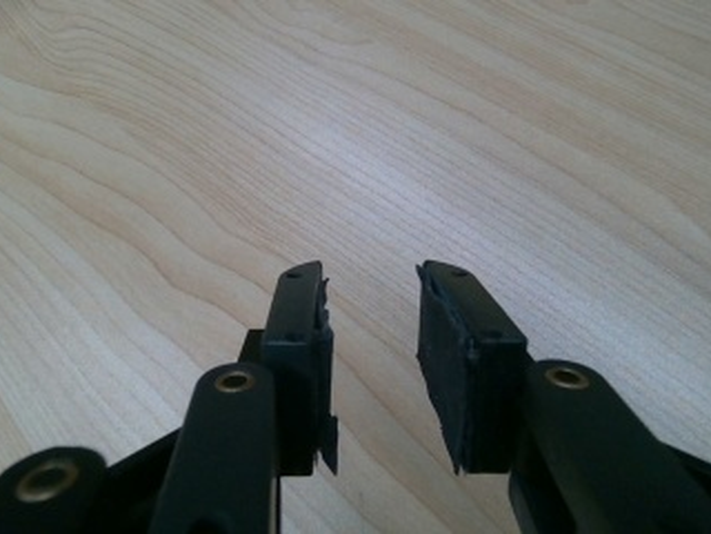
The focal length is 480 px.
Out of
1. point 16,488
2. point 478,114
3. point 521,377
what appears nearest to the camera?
point 16,488

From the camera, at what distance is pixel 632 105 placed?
0.583 feet

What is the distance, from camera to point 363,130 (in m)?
0.19

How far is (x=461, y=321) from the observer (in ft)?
0.26

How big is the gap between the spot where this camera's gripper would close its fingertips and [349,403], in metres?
0.05

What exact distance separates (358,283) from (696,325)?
10.2cm

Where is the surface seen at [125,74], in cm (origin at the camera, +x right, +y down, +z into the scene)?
(-10.6, -8.9, 21.6)

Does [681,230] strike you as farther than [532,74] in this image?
No

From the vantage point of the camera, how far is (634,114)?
0.18 meters

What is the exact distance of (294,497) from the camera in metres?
0.14

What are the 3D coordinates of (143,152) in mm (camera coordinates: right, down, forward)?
(-88, -48, 197)

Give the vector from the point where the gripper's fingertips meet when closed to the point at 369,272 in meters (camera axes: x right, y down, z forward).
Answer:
(0.001, -0.005, 0.052)

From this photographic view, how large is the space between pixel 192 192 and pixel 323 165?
52 millimetres

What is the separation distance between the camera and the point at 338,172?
18.2 centimetres

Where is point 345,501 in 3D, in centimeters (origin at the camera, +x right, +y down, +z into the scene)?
(-0.3, 6.7, 13.8)

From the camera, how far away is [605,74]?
184 millimetres

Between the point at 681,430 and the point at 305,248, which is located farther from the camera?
the point at 305,248

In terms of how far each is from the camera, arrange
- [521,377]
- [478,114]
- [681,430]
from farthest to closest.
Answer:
[478,114] > [681,430] > [521,377]

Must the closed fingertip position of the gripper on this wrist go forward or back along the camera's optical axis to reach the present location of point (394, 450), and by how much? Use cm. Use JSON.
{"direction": "forward", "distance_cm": 2.9}

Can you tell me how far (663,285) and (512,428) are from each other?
0.346ft

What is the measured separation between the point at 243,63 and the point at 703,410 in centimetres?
20.7

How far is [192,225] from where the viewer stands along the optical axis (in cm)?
18.0

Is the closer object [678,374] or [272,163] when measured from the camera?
[678,374]

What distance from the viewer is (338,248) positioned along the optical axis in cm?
16.9

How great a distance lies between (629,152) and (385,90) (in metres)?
0.09

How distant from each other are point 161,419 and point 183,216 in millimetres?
74

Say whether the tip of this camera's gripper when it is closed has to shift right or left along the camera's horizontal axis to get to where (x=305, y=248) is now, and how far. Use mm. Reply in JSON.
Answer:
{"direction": "left", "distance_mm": 21}
